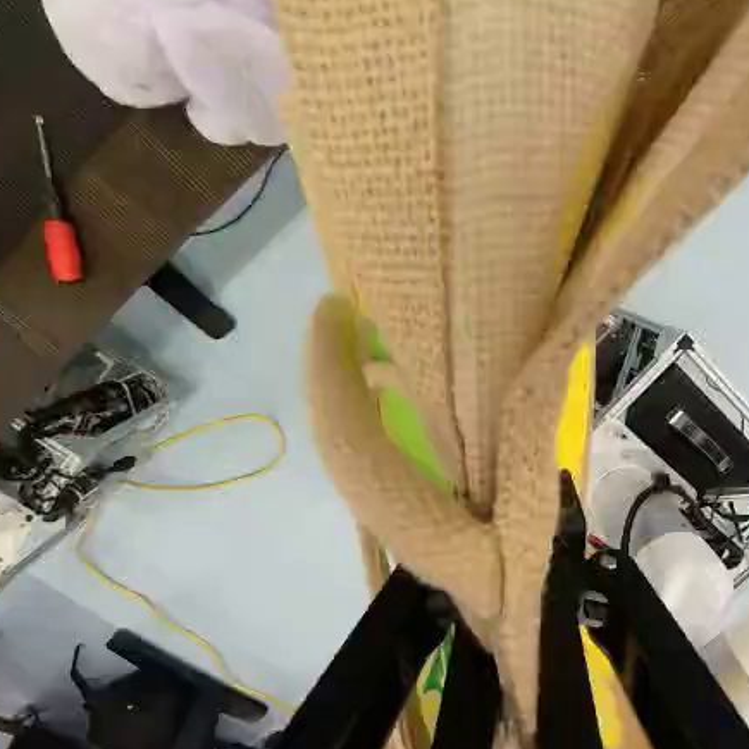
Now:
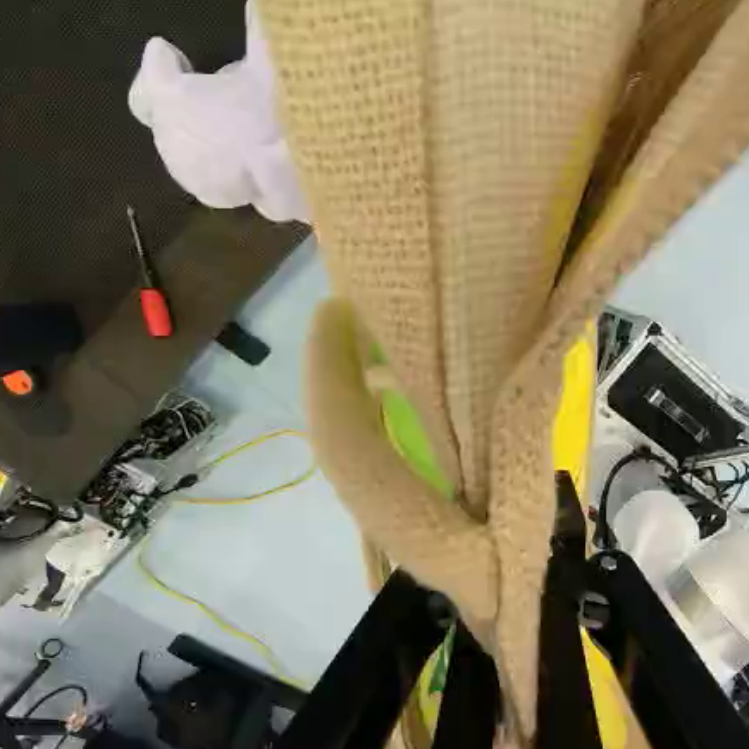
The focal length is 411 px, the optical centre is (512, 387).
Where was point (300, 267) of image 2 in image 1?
[275, 232]
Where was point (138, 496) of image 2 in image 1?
[62, 477]
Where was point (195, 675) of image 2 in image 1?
[135, 674]
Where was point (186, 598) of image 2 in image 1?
[128, 590]
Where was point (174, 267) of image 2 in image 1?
[88, 194]
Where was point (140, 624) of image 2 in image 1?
[76, 614]
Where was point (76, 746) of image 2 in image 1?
[2, 741]
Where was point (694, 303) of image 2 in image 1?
[706, 309]
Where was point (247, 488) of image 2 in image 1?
[201, 474]
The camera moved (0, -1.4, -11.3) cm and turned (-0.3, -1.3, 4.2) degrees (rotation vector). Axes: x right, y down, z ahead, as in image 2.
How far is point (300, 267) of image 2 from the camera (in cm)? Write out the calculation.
In image 1: (275, 232)
Lens distortion: small
Without the rotation = (275, 232) rotated by (0.3, 1.3, -4.2) degrees = (276, 249)
Shift in x = 276 - 300 = -24 px
Pixels from centre = 276 - 512 = -236 px
Depth = (focal length * move right - pixels from centre * move ahead) / shift = (411 * 0 - (-236) * (-11.3)) / (-24) = (0 - 2666.8) / (-24) = -2666.8 / (-24) = 111.1 cm
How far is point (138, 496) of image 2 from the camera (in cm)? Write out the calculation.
In image 1: (62, 477)
Lens distortion: too large to triangulate
Estimated depth ~ 87.0 cm
